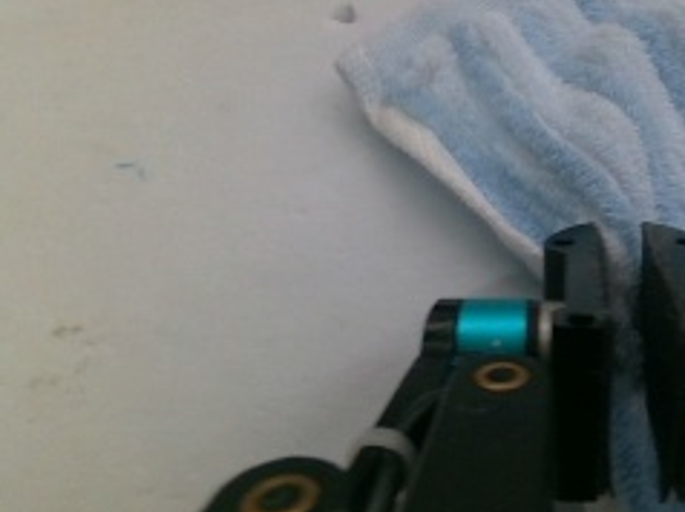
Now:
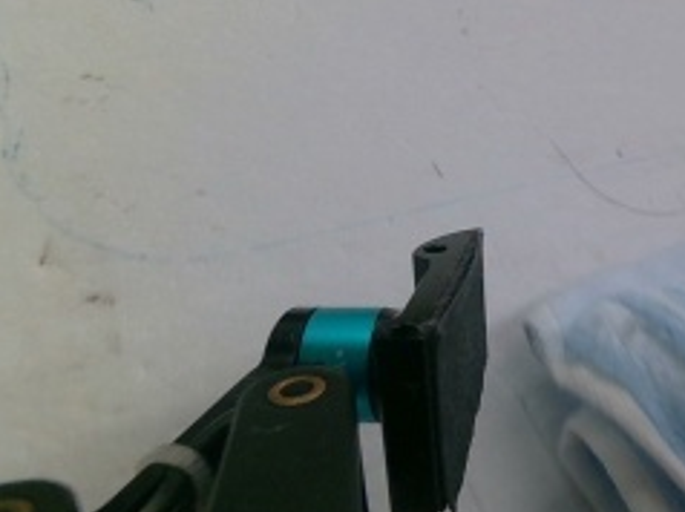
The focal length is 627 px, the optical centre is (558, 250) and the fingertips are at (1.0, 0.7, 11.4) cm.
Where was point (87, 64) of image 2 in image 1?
[62, 309]
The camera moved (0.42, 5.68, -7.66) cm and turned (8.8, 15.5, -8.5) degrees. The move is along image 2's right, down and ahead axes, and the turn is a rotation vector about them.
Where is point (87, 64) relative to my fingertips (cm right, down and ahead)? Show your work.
Match in image 1: (62, 309)
Lens distortion: small
Without the rotation = (62, 309) rotated by (-8.8, -15.5, 8.5) degrees = (-331, 328)
Disparity in x = -331 - 87 = -418 px
Pixels from centre = -331 - 558 = -889 px
Depth = (focal length * move right - pixels from centre * move ahead) / disparity = (627 * 0.42 - (-889) * (-7.66)) / (-418) = (263.34 - 6809.74) / (-418) = -6546.4 / (-418) = 15.7 cm
Right of the camera = (x - centre x) * depth / focal length = (87 - 558) * 15.7 / 627 = -11.8 cm
Down from the camera = (y - centre y) * depth / focal length = (64 - 250) * 15.7 / 627 = -4.7 cm
From the fingertips = (right, down, depth) - fingertips = (-11.8, -4.7, 15.7) - (1.0, 0.7, 11.4) = (-12.8, -5.4, 4.3) cm
If I closed now, would that point be between the fingertips? no
